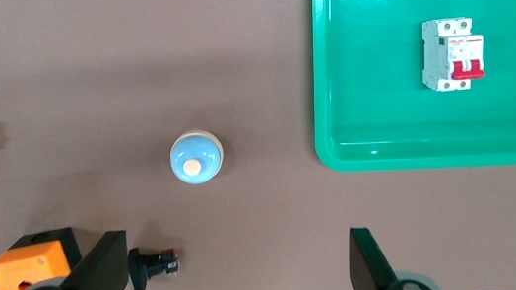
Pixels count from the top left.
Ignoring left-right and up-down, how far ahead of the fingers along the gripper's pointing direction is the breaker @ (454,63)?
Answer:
approximately 232 millimeters
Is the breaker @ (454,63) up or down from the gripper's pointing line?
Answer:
up
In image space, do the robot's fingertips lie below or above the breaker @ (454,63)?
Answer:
below
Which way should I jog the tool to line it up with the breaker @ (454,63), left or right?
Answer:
right
